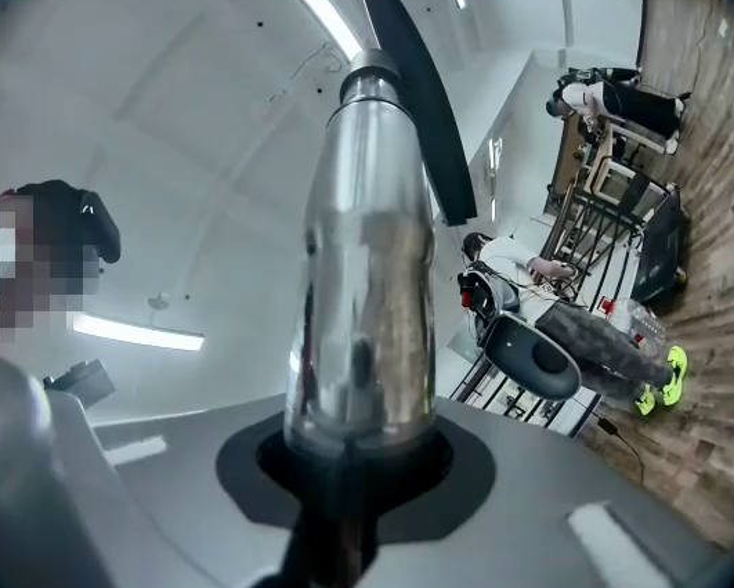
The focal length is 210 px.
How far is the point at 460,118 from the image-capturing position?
2.35 metres

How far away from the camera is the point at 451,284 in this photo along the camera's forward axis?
533.4 cm

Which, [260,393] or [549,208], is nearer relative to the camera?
[260,393]

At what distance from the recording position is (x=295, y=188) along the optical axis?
2391 mm

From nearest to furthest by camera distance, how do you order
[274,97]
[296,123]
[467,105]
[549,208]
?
1. [274,97]
2. [296,123]
3. [467,105]
4. [549,208]

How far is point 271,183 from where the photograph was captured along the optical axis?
2173mm

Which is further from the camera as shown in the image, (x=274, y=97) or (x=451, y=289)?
(x=451, y=289)

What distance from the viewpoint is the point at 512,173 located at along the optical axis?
4.51m

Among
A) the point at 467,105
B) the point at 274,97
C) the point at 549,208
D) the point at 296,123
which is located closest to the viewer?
the point at 274,97

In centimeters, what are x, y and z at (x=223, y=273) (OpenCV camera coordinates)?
(-172.2, -23.8, 220.4)

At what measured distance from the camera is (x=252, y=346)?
9.495 feet

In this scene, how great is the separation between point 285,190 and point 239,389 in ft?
10.06

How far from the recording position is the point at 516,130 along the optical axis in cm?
357.4

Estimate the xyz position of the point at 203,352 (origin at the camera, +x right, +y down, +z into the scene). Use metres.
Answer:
(-2.171, 0.797, 2.331)

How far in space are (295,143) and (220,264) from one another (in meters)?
1.70

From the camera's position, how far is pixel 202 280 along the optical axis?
2042 millimetres

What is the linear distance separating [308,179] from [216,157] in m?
1.15

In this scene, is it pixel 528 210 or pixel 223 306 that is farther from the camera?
pixel 528 210

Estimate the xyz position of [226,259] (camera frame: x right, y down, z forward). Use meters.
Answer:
(-1.669, -0.399, 2.175)

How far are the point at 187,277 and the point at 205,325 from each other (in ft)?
2.22

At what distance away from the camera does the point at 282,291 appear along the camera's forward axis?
9.558 feet

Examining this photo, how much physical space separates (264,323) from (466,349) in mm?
4897

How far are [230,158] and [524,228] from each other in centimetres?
644.9
